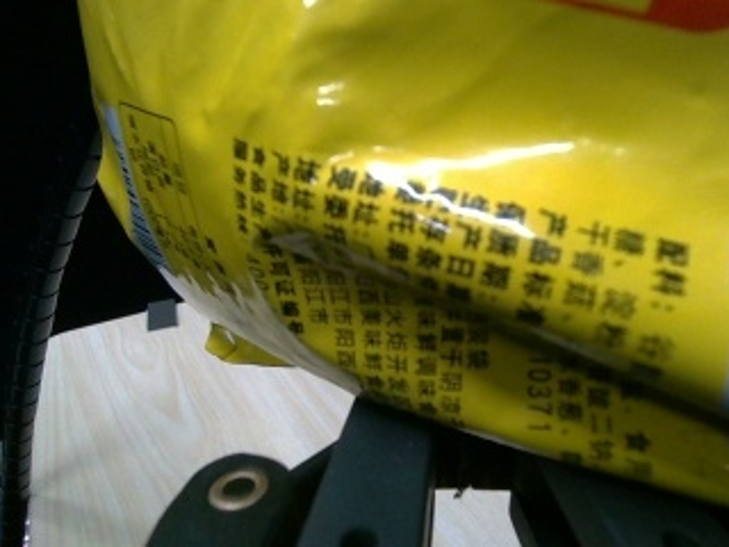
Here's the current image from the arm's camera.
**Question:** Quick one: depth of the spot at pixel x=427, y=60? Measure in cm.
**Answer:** 4.9 centimeters

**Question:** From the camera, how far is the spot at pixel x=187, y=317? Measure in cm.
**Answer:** 40.6 centimeters

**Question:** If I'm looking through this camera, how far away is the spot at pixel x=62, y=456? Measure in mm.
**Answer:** 270 millimeters

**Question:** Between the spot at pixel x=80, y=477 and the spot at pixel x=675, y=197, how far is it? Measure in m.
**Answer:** 0.293 meters

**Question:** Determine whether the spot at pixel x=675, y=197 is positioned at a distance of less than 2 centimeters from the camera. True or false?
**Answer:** false

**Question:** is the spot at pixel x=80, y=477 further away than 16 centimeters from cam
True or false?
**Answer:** true

